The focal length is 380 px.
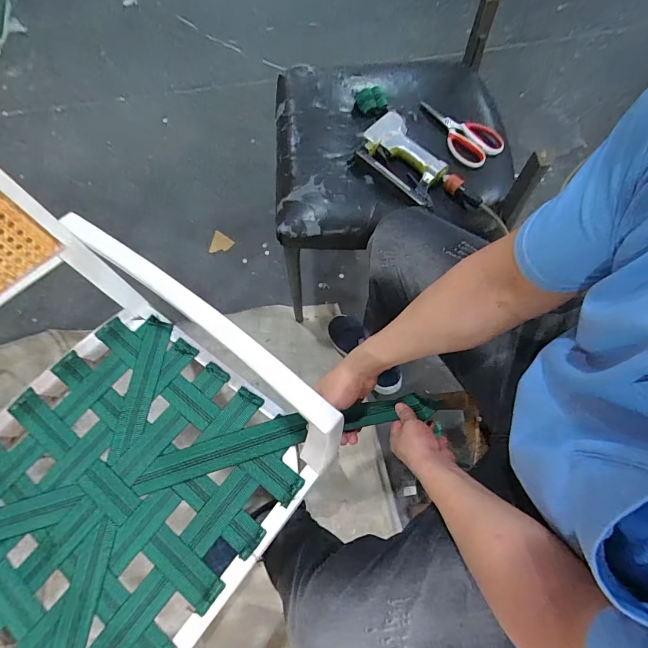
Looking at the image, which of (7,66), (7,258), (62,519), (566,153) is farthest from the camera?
(7,66)

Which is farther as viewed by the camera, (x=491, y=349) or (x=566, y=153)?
(x=566, y=153)

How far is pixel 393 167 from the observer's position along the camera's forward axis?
70.3 cm

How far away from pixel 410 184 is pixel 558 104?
1.04 m

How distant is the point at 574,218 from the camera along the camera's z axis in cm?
33.1

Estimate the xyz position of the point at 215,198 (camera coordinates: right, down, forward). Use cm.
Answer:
(-38.3, -44.1, 132.7)

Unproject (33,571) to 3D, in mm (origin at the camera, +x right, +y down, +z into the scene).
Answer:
(-410, 350, 532)

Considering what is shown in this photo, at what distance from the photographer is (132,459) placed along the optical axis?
1.924 ft

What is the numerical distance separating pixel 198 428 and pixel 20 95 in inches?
70.70

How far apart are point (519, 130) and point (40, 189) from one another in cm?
164.6

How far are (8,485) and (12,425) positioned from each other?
0.10 meters

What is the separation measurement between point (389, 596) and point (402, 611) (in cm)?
2.0

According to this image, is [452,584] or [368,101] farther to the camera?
[368,101]

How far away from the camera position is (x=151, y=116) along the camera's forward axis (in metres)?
1.41

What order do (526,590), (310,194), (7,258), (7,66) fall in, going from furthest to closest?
(7,66)
(310,194)
(7,258)
(526,590)

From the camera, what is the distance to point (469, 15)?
1.94 meters

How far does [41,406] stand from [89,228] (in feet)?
1.04

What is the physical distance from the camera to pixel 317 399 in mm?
423

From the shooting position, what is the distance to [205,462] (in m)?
0.58

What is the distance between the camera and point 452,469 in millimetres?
488

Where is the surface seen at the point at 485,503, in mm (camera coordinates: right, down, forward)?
(182, 201, 423)

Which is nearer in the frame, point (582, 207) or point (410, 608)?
point (582, 207)

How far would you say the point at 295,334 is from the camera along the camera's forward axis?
1102 mm
